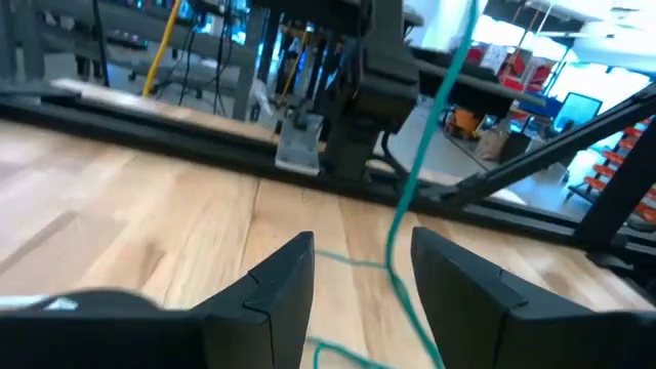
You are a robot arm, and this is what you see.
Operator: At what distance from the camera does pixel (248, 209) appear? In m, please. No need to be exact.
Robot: Approximately 0.31 metres
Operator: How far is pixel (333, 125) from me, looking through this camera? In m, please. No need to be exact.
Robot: Approximately 0.38 metres
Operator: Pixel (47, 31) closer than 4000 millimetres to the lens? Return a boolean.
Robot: True
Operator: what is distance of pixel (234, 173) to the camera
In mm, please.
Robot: Approximately 364 millimetres
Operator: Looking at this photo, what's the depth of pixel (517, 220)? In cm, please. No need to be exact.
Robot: Approximately 44 centimetres
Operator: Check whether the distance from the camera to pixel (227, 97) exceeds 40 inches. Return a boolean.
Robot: True
